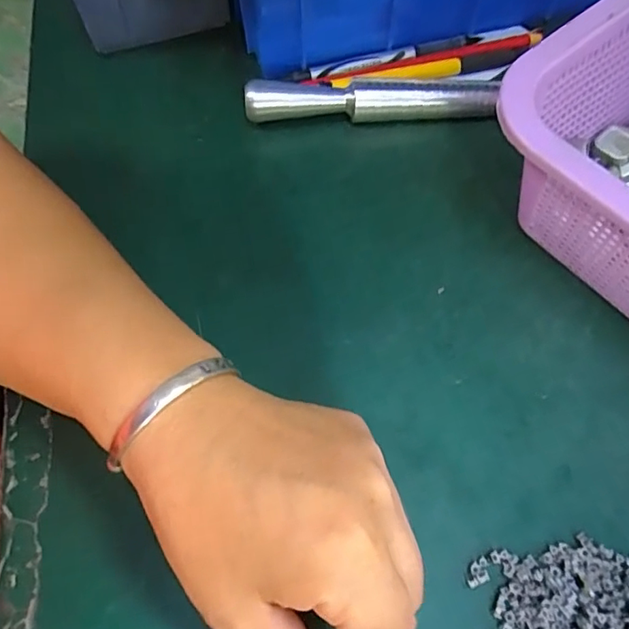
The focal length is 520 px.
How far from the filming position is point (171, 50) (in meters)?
0.340

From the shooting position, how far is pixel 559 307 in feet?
0.829

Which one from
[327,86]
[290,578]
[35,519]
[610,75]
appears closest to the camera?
[290,578]

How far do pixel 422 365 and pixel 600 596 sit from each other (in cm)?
10.9

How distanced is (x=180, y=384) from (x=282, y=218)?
13.4cm

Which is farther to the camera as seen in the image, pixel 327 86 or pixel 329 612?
pixel 327 86

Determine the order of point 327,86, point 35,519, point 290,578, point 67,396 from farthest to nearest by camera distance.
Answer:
point 327,86 → point 35,519 → point 67,396 → point 290,578

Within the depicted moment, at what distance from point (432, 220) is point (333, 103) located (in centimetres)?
9.0

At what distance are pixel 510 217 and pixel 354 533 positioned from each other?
190 mm

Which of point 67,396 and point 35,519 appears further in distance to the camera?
point 35,519

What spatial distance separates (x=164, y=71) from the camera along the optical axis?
0.335 metres

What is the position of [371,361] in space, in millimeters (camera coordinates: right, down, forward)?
(26, 21, 240)

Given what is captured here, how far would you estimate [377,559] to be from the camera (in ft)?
0.488

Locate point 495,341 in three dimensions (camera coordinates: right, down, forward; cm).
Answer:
(8.5, 1.3, 24.5)

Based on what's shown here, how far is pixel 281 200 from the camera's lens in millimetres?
289

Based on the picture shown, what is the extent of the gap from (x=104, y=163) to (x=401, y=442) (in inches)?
8.65

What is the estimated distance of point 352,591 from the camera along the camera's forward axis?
0.145 meters

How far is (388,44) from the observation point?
318 mm

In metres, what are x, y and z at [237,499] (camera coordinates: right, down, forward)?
(-0.022, 0.054, 0.152)

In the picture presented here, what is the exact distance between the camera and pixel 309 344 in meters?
0.243

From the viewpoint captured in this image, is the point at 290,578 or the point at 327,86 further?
the point at 327,86

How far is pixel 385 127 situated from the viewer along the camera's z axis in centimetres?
30.8
